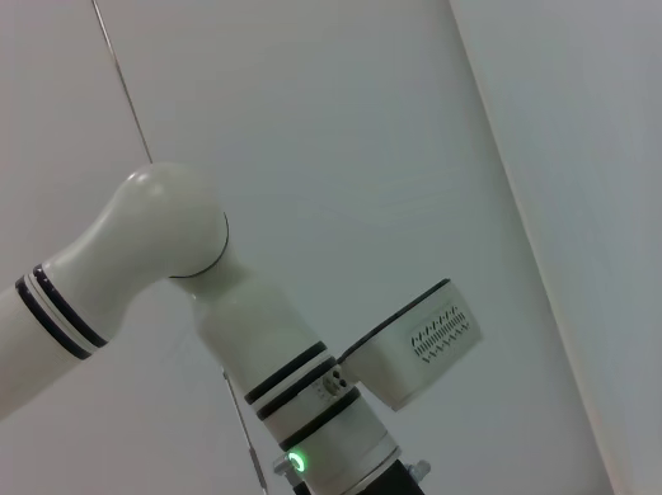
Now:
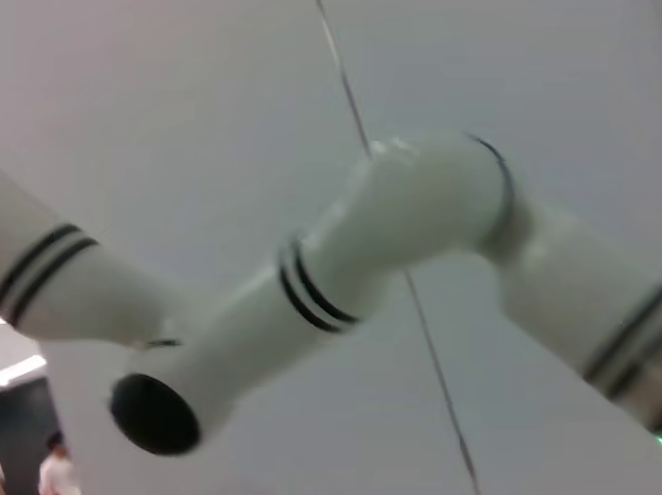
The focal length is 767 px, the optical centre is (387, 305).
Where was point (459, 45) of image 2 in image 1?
[241, 49]
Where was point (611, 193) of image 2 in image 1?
[395, 204]
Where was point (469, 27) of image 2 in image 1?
[252, 31]
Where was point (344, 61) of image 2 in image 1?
[117, 58]
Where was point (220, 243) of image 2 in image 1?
out of view
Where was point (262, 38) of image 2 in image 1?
[22, 28]
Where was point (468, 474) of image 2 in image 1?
[257, 488]
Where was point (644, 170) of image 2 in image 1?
[425, 183]
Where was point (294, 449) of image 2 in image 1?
[65, 476]
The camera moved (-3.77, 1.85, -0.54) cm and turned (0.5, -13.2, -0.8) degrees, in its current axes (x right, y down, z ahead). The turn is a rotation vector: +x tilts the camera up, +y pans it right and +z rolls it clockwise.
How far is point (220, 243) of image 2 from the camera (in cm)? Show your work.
In image 1: out of view, so can't triangulate
Depth ≈ 85.5 cm
